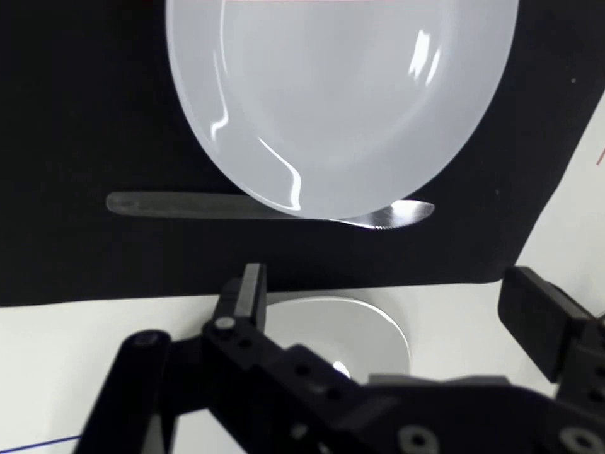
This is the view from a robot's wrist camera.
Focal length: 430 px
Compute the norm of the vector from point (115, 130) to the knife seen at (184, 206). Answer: I get 5.2 cm.
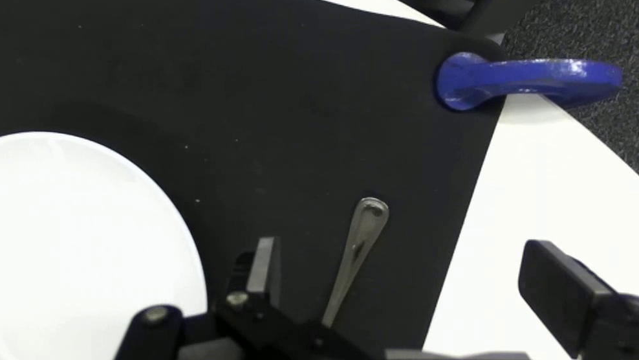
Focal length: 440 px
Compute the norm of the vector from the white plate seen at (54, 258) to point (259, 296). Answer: I get 21.3 cm.
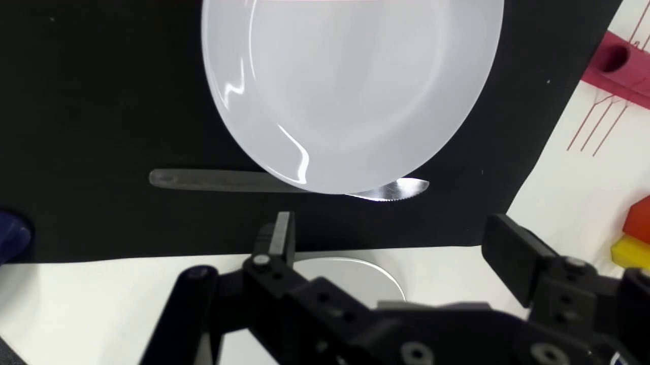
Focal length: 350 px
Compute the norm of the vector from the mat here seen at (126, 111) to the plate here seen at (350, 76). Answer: I get 13.3 cm.
